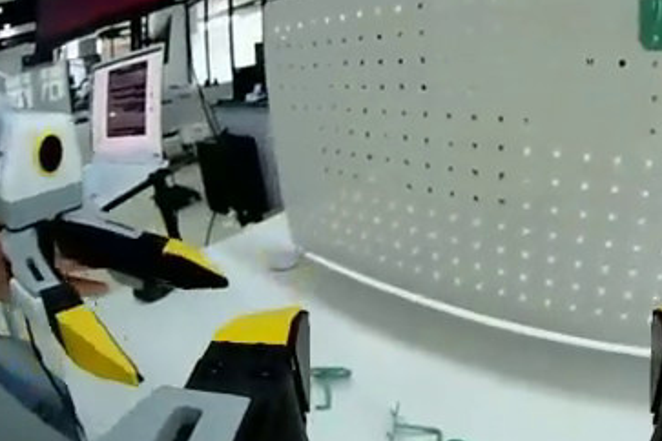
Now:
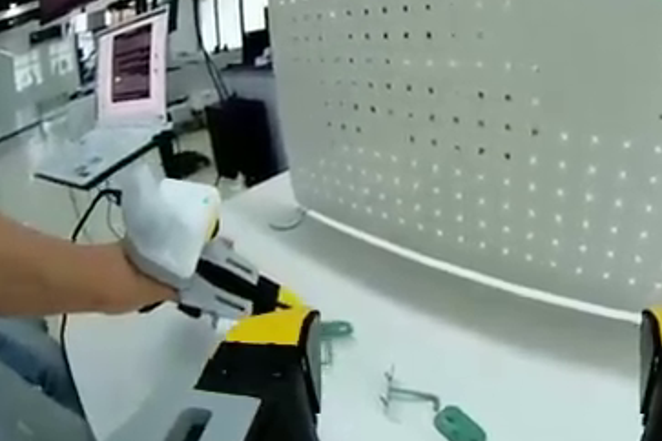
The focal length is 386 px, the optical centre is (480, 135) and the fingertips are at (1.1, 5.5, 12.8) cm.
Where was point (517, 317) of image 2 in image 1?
[514, 354]
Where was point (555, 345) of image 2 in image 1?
[551, 378]
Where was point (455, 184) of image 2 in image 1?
[450, 229]
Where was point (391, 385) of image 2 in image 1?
[396, 421]
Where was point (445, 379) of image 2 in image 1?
[447, 413]
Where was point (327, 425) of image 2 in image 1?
out of view
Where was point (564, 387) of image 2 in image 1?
[562, 417]
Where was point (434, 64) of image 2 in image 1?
[429, 115]
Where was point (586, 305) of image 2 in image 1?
[579, 339]
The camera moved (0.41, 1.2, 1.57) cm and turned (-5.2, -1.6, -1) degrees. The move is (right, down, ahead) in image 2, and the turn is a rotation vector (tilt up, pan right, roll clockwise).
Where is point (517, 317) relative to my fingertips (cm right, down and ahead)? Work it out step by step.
In image 1: (514, 354)
Lens distortion: too large to triangulate
Estimated depth ≈ 34.5 cm
Right of the camera ≈ 3.6 cm
Down from the camera ≈ 17.8 cm
Offset = (right, down, depth) - fingertips = (3.6, 17.8, 34.5) - (1.1, 5.5, 12.8) = (2.5, 12.3, 21.7) cm
Is that point where the fingertips would close? no
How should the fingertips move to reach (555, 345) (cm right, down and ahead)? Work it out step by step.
In image 1: (551, 378)
Lens distortion: too large to triangulate
Estimated depth ≈ 30.7 cm
Right of the camera ≈ 6.8 cm
Down from the camera ≈ 18.9 cm
Offset = (right, down, depth) - fingertips = (6.8, 18.9, 30.7) - (1.1, 5.5, 12.8) = (5.7, 13.4, 17.9) cm
Is that point where the fingertips would close? no
